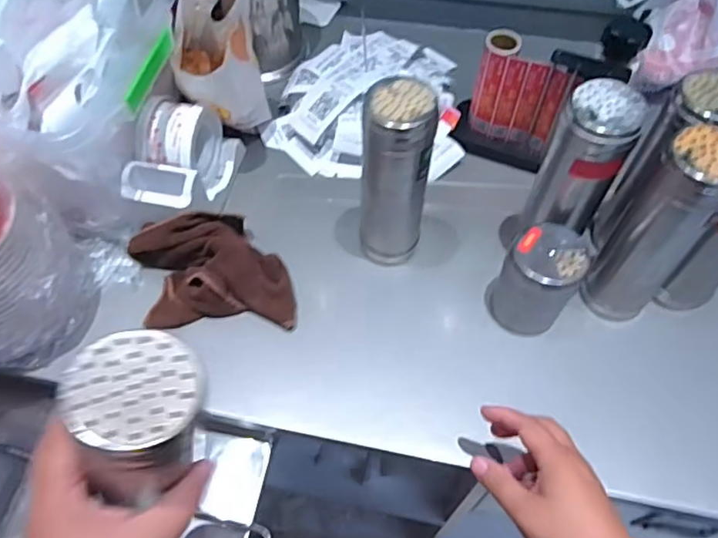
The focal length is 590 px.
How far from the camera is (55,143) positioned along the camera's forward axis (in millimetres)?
510

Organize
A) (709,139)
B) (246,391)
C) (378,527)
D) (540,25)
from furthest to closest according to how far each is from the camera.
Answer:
1. (378,527)
2. (540,25)
3. (246,391)
4. (709,139)

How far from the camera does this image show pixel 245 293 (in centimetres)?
58.2

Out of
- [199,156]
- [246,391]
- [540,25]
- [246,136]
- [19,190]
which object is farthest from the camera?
[540,25]

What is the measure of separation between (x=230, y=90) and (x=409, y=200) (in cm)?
23.0

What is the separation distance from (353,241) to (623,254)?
26.3cm

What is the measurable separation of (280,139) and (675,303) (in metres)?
0.47

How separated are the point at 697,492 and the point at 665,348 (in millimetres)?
187

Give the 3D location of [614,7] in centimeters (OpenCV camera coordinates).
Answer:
(33.4, -34.3, 79.8)

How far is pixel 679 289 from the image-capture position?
598 millimetres

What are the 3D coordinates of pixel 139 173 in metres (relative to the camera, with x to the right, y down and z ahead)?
(-0.224, -0.097, 0.593)

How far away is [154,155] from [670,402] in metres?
0.64

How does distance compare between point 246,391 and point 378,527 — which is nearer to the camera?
point 246,391

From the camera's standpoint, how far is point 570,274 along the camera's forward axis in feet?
1.70

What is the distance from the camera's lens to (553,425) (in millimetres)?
449

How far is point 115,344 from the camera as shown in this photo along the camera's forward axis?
0.27m

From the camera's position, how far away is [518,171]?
0.71 metres

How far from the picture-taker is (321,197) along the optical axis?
2.244 feet

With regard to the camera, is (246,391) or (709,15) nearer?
(246,391)

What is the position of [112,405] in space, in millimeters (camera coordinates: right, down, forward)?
(-110, 61, 258)

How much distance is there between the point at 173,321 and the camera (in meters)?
0.58

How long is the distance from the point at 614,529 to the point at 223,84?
1.702ft
